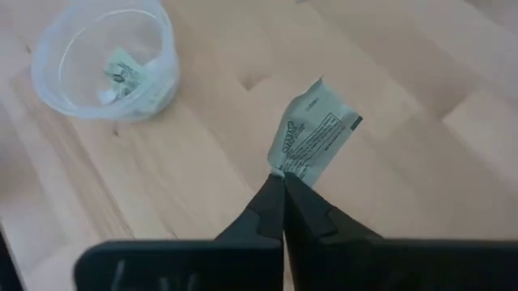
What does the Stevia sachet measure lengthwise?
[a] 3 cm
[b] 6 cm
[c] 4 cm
c
